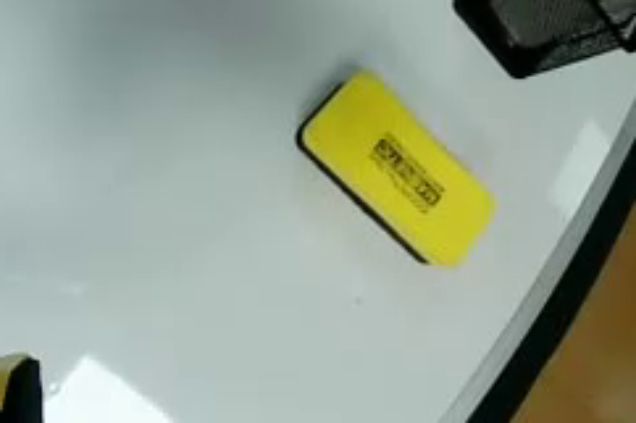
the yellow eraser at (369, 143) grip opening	5.1 cm
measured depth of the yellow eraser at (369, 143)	27.9 cm
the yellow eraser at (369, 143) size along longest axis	11.1 cm
